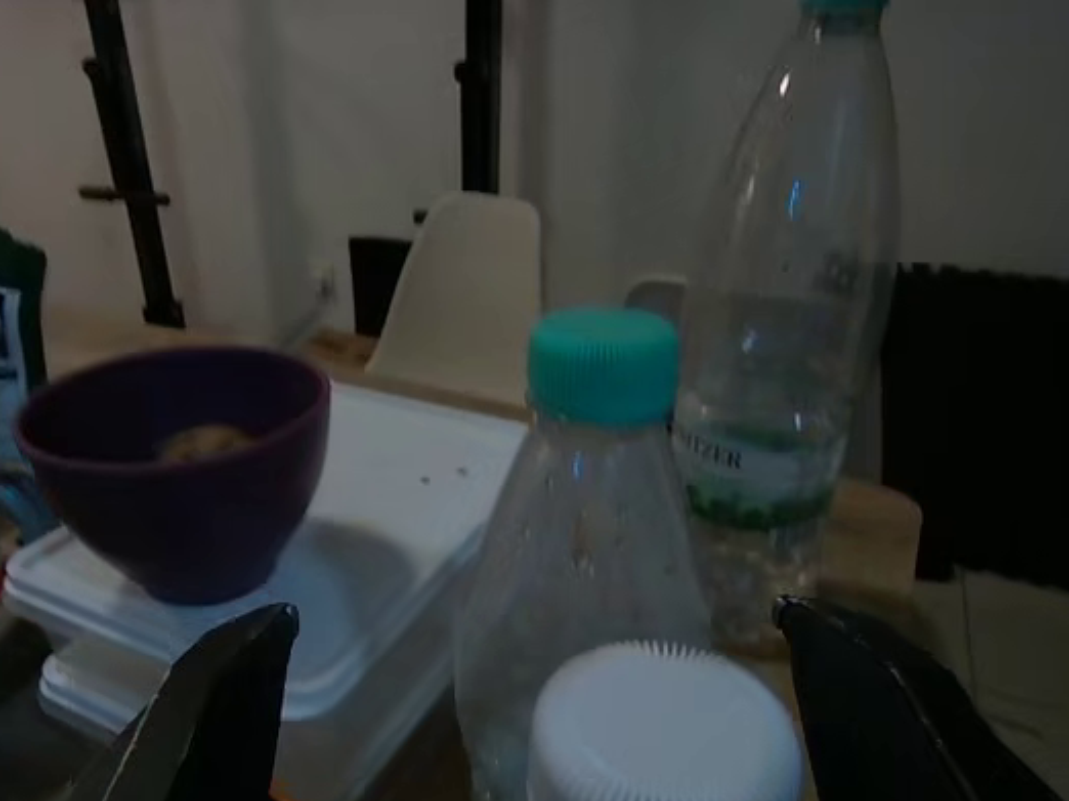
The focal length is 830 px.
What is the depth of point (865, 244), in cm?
28.2
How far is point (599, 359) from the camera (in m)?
0.144
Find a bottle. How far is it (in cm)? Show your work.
Position in the image: (789, 287)
Edges: (686, 292), (880, 338)
Size in pixels = sqrt((880 - 686)^2 + (338 - 292)^2) = 199 px
Real size: about 7.0 cm
Distance = focal length * real size / size in pixels = 830 * 7.0 / 199 = 29.2 cm
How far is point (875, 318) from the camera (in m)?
0.295
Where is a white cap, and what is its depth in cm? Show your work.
Position in the image: (666, 752)
Edges: (531, 764), (798, 798)
Size in pixels = sqrt((798 - 531)^2 + (798 - 764)^2) = 269 px
Real size: about 2.7 cm
Distance = focal length * real size / size in pixels = 830 * 2.7 / 269 = 8.3 cm
